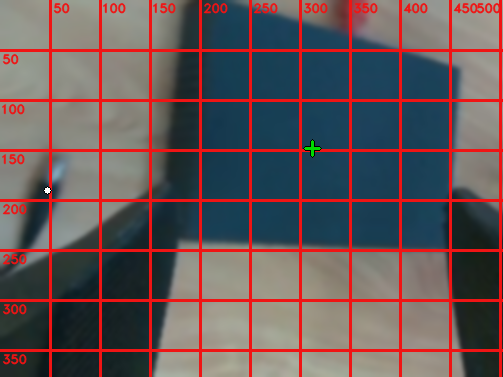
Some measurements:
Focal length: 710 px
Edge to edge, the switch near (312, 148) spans 10 cm.
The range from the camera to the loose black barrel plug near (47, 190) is 26 cm.
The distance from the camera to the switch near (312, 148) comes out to 31 cm.
